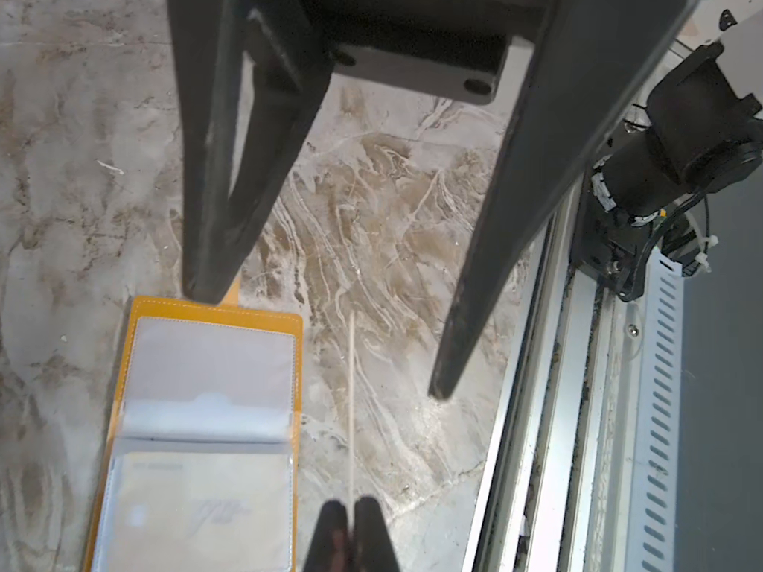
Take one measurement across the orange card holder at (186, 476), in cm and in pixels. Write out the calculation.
True size ~ 10.1 cm
Endpoints: (102, 462), (295, 496)
Size in pixels = sqrt((295 - 102)**2 + (496 - 462)**2) = 196 px
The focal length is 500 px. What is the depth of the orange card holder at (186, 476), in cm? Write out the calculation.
Depth = focal length * true size / size in pixels = 500 * 10.1 / 196 = 25.8 cm
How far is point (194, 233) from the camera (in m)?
0.114
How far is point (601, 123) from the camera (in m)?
0.085
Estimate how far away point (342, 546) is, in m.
0.081
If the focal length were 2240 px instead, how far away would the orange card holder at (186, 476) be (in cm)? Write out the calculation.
Depth = focal length * true size / size in pixels = 2240 * 10.1 / 196 = 115.4 cm
